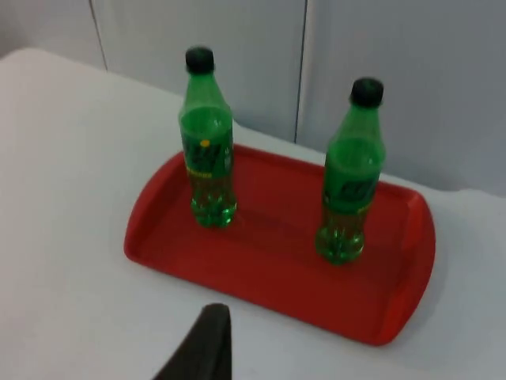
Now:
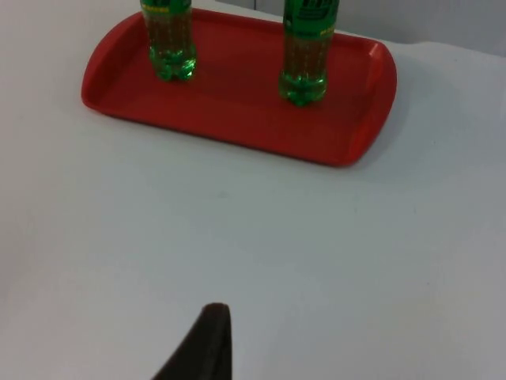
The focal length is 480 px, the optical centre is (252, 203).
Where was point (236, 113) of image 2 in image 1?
[271, 270]
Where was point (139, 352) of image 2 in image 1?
out of view
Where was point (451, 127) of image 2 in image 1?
[491, 300]
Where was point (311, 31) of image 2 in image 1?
[349, 209]
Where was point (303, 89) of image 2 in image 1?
[340, 249]
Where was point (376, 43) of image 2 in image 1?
[416, 195]
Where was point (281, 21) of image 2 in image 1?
[320, 160]
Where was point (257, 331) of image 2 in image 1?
out of view
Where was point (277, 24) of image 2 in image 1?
[317, 166]
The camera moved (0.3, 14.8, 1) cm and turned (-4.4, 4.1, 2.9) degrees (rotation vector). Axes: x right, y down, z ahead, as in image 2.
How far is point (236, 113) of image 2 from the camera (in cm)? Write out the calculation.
In image 1: (271, 270)
Lens distortion: small
Without the rotation = (271, 270) rotated by (4.4, -4.1, -2.9) degrees = (239, 233)
Shift in y = 233 - 113 = 120 px
Pixels from centre = 233 - 203 = 30 px
Depth = (focal length · move down - pixels from centre · move ahead) / shift = (480 · 14.8 - 30 · 1) / 120 = (7104 - 30) / 120 = 7074 / 120 = 59.0 cm
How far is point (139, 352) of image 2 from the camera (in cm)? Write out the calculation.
In image 1: out of view, so can't triangulate
Depth by eye ≈ 40.1 cm
